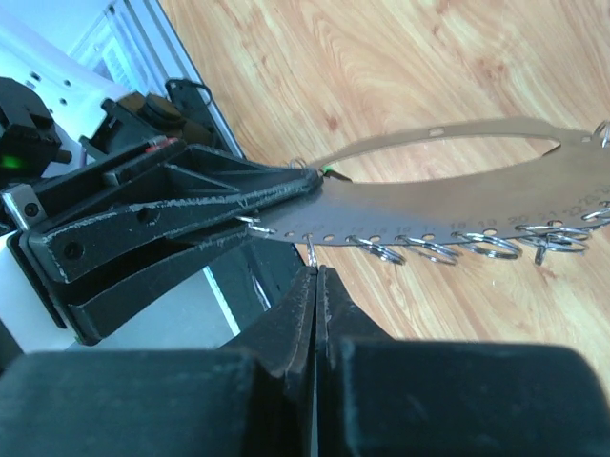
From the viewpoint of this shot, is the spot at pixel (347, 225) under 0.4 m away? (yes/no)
yes
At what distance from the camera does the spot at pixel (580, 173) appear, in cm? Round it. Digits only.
15
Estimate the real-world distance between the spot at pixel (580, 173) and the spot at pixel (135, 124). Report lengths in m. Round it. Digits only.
0.38
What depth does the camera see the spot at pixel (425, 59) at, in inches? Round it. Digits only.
16
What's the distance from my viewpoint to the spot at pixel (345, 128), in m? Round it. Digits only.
0.45
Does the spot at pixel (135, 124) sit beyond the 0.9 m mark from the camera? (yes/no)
no
